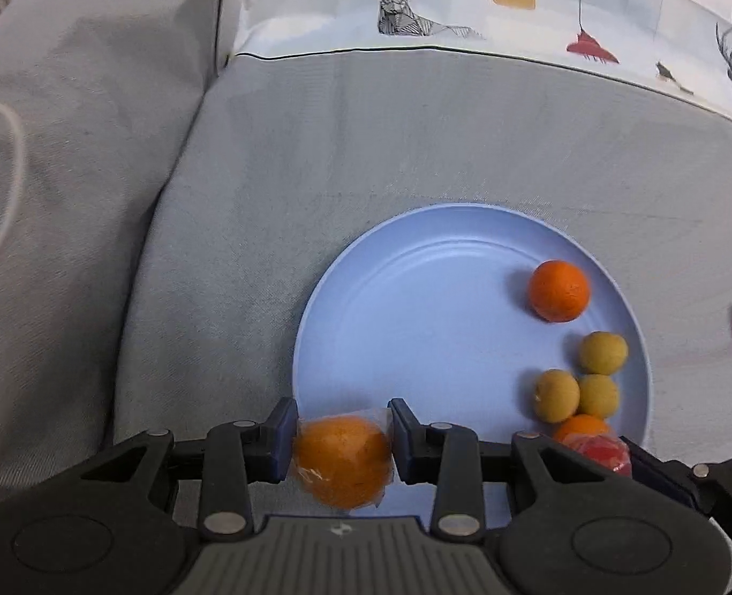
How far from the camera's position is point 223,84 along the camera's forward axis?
318 mm

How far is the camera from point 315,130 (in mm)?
294

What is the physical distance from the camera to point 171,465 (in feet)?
0.27

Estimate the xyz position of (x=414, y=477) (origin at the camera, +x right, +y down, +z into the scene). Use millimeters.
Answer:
(13, 48, 98)

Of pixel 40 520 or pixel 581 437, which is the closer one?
pixel 40 520

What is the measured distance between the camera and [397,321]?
0.698 ft

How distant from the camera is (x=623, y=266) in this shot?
0.24 m

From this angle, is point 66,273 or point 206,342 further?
point 206,342

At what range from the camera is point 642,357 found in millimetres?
188

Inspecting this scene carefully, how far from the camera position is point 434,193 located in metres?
0.27

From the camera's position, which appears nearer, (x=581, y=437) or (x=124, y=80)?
(x=581, y=437)

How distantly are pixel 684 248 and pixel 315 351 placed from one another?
0.31 m

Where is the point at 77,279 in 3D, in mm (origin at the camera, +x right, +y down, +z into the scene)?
(-127, -9, 142)

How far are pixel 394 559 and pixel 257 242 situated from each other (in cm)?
21.8

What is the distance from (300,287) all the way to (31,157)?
0.16m

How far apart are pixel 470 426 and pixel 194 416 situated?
0.464 ft

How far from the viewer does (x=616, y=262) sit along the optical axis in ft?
0.81

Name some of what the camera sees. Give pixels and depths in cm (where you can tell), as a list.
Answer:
- plastic-wrapped orange [344,461]: 12.3 cm
- white cable [18,167]
- grey pillow [61,141]: 13.6 cm
- blue plate [409,329]: 21.2 cm
